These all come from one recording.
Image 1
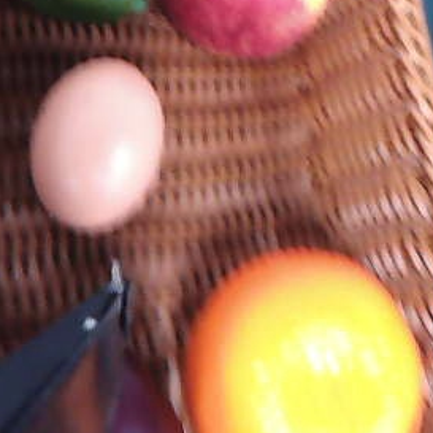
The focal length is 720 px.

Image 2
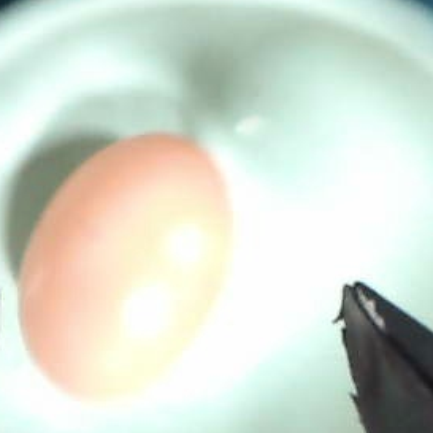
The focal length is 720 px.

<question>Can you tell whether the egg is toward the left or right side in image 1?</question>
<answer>left</answer>
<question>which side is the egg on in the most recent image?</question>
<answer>left</answer>
